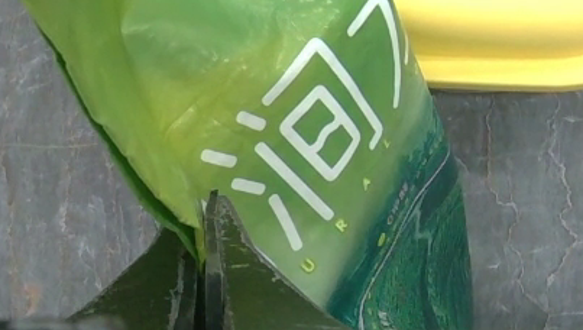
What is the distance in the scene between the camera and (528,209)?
34.4 cm

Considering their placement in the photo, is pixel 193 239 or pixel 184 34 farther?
pixel 184 34

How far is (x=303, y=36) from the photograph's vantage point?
15.2 cm

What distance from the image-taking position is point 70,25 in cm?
10.8

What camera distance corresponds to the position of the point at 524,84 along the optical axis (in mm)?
273

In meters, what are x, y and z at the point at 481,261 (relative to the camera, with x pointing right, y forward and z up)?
(0.098, 0.345, -0.050)

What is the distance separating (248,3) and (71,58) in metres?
0.051

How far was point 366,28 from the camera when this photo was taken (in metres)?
0.164

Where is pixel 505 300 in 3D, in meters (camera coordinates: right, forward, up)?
(0.108, 0.340, -0.069)

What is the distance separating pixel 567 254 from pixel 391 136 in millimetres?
192

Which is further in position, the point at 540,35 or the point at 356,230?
the point at 540,35

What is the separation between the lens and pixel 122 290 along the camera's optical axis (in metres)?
0.090

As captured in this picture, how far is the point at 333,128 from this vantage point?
0.541 ft

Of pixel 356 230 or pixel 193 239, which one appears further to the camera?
pixel 356 230

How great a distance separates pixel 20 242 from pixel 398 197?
319mm

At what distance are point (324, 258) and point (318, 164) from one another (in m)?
0.027

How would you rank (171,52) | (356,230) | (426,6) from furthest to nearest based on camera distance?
(426,6)
(356,230)
(171,52)

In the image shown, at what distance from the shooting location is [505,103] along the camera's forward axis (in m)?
0.355

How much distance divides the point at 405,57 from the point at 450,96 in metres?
0.188

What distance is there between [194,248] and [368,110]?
0.080 m

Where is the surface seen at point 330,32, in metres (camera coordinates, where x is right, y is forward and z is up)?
(0.009, 0.156, 0.033)

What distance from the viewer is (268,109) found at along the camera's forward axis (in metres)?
0.150

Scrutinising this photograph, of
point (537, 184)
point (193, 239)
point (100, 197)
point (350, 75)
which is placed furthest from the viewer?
point (100, 197)
